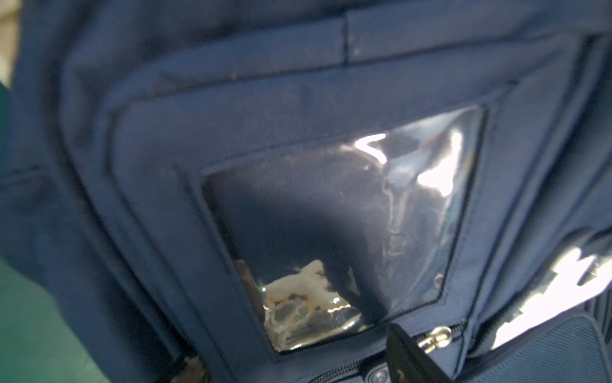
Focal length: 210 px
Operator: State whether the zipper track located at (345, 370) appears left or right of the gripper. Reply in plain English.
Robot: Measured against the claw, the zipper track located at (345, 370) lies right.
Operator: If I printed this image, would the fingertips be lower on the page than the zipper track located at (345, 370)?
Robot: No.
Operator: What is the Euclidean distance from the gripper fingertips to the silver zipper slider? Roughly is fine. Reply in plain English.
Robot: Distance from the claw tips to the silver zipper slider is estimated at 3 in.
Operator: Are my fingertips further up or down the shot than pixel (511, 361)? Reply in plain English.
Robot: In the shot, the fingertips appear further up.
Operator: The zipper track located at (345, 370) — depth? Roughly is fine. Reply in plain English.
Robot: Relative to the camera, the zipper track located at (345, 370) sits at a depth of 4 in.
